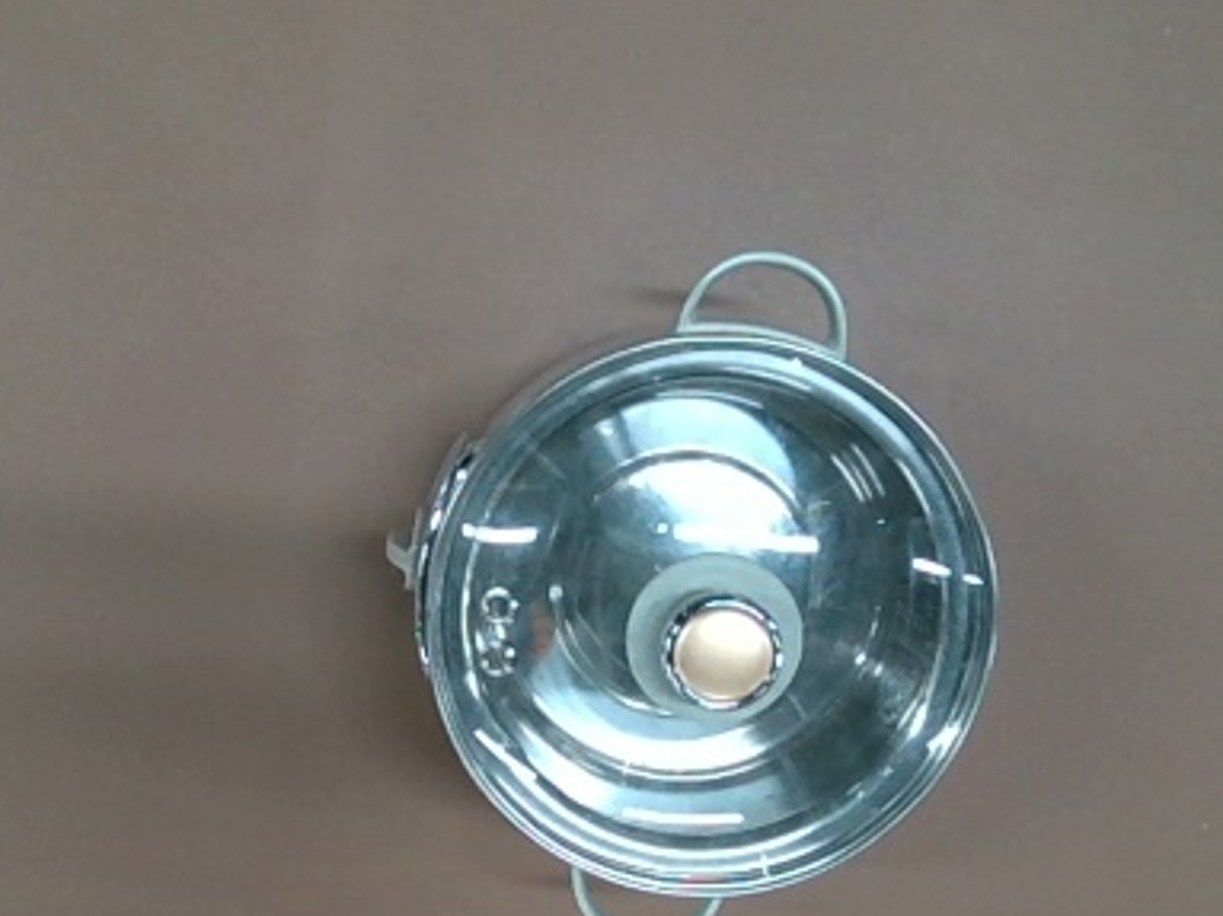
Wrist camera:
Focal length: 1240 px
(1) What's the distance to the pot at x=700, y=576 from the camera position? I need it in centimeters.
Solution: 48.4cm.
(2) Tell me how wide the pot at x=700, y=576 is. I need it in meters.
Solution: Close to 0.238m.
